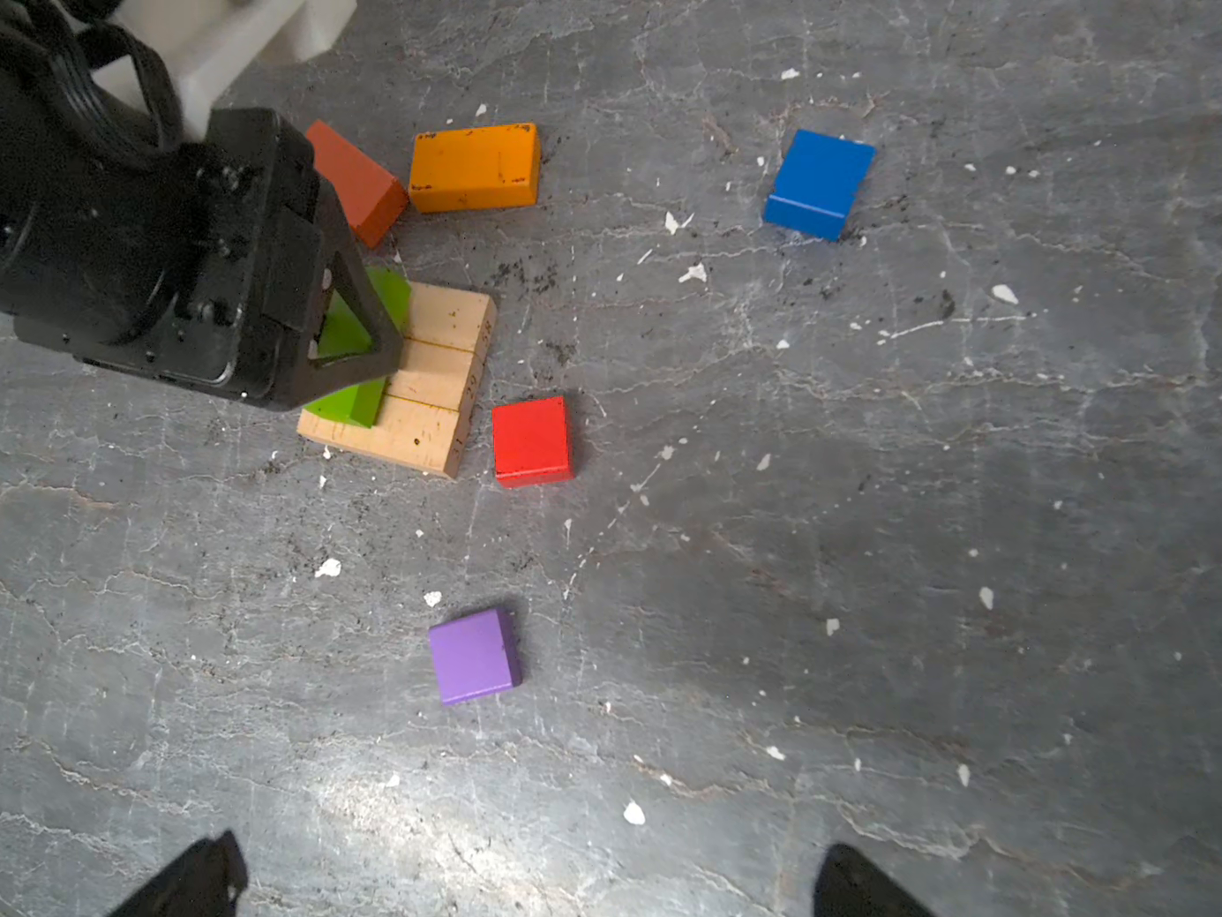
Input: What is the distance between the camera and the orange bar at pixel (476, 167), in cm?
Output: 26.5
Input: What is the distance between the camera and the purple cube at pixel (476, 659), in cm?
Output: 22.9
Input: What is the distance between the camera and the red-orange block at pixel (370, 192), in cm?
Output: 27.5
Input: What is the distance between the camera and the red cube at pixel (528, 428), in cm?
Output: 23.9
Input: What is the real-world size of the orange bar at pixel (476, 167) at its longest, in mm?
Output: 59
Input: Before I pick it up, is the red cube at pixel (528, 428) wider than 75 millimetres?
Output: no
